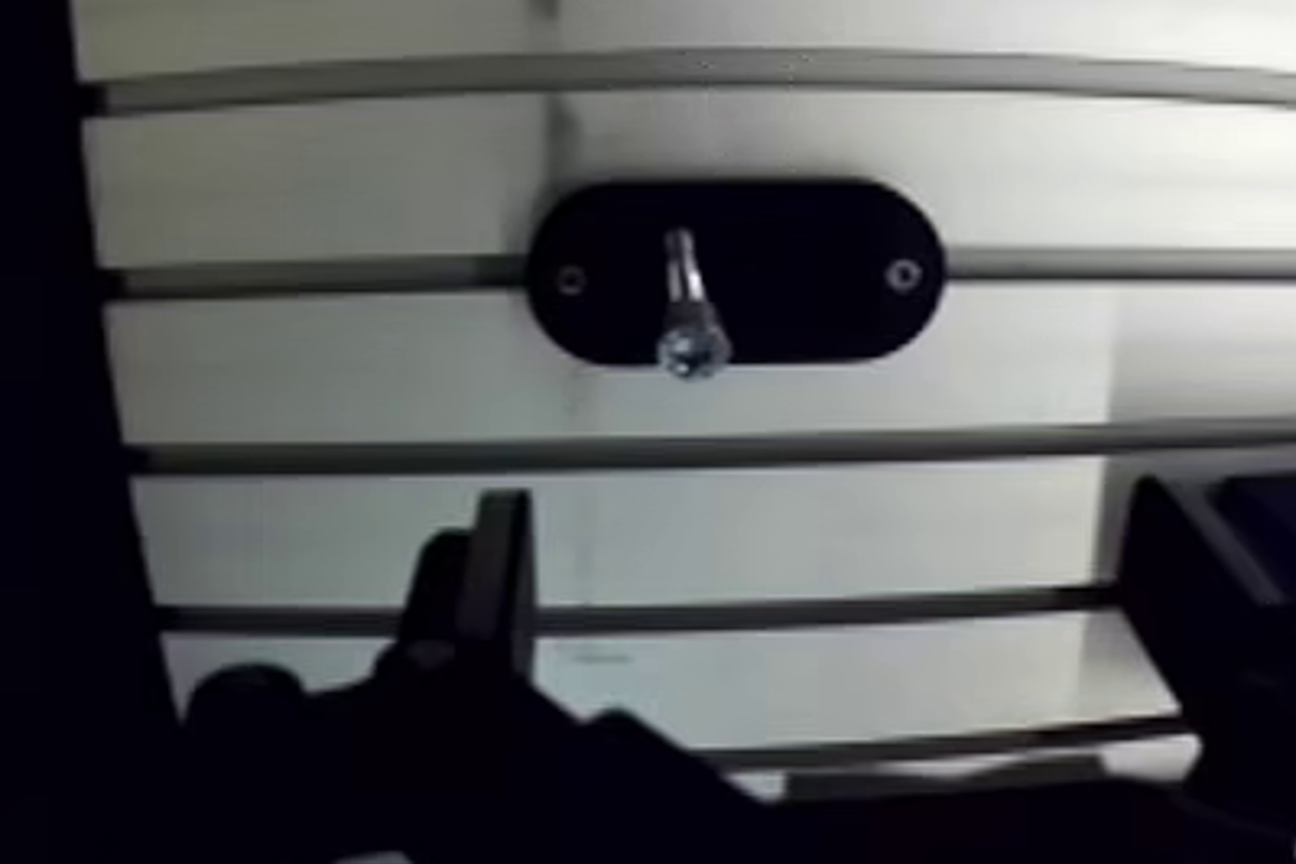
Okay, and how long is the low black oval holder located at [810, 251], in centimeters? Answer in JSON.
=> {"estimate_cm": 10.4}
